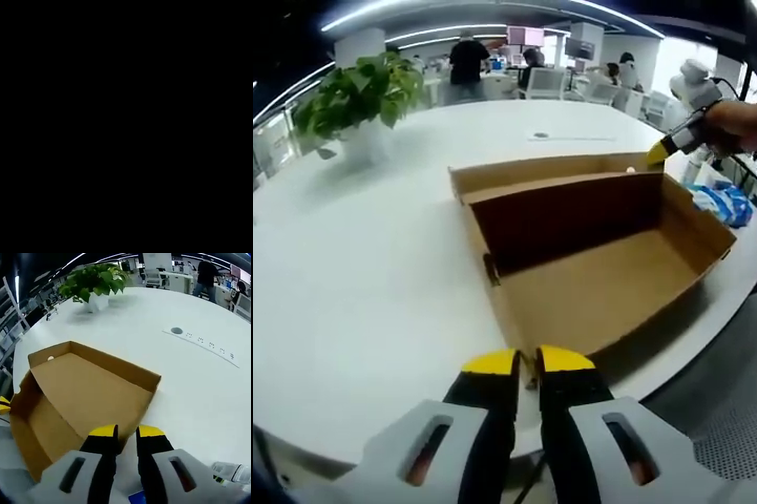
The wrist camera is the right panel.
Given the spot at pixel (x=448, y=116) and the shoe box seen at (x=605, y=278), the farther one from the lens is the spot at pixel (x=448, y=116).
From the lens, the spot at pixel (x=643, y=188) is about 262 millimetres away.
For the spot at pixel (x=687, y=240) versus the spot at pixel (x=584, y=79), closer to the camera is the spot at pixel (x=687, y=240).
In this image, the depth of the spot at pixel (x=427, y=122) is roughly 702 millimetres.
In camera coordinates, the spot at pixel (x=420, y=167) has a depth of 444 millimetres.
